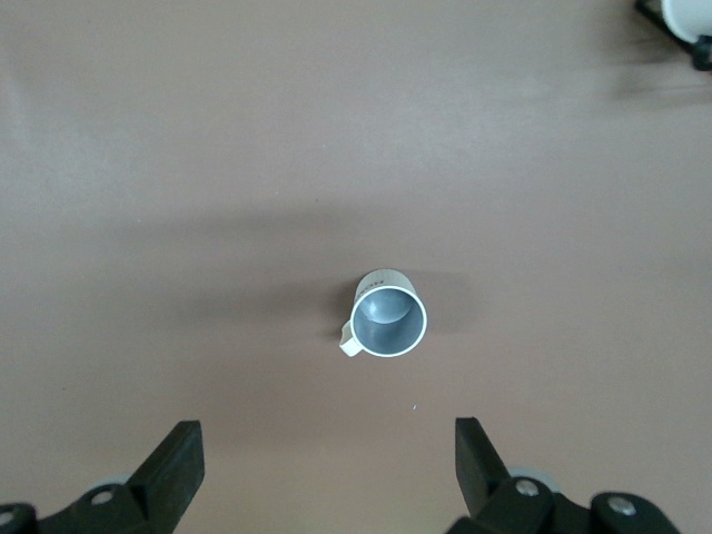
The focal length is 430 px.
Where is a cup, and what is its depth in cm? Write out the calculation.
Pixel: (386, 325)
Edge pixels: (382, 356), (385, 269)
Span in pixels = √((385 - 382)² + (356 - 269)²) = 87 px
True span ≈ 10.9 cm
Distance from the camera = focal length · true span / span in pixels = 430 · 10.9 / 87 = 53.9 cm
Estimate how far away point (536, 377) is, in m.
0.583
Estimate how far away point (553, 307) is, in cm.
55.8
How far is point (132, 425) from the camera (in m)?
0.623
